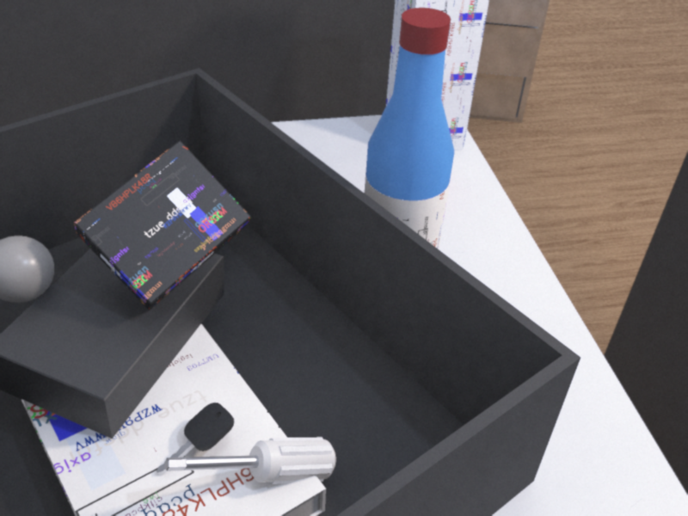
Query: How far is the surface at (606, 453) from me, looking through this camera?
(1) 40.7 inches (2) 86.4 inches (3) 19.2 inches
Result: 3
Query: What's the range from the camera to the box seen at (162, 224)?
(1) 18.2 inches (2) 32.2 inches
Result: 1
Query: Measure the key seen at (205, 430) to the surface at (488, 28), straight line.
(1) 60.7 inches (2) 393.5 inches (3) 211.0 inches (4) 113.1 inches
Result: 1
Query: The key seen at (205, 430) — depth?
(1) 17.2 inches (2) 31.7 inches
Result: 1
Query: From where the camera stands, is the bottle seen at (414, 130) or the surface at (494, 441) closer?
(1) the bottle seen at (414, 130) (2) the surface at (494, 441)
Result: 2
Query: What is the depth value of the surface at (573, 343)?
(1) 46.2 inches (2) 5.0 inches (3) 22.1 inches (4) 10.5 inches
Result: 3
